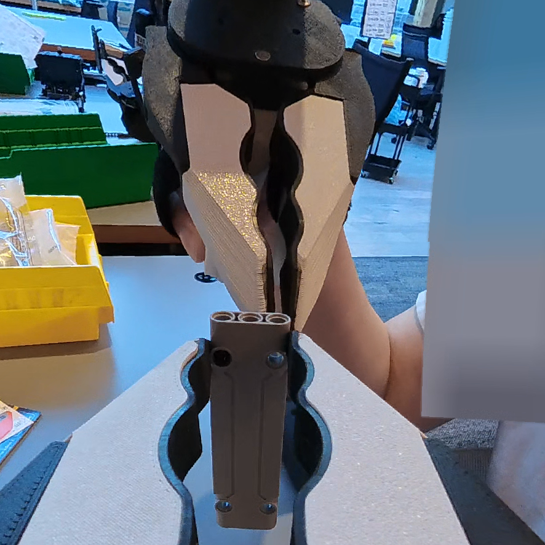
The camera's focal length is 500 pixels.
> Which is nearer in depth, the point at x=182, y=498 or the point at x=8, y=148?
the point at x=182, y=498
> Tell me the depth offset from the point at x=513, y=541 to the point at x=292, y=60.
15.1 centimetres
> Is the point at x=107, y=119 set back farther from the camera than the point at x=139, y=322?
yes
> What's the 3D distance the point at x=8, y=148 to the point at x=107, y=119?
53.6 centimetres
> For the log: distance between the point at x=182, y=498 and the point at x=292, y=60?
18.6 centimetres
> Estimate how far the point at x=139, y=322 lies from the point at x=513, y=541 in the physical scene.
59.9 centimetres
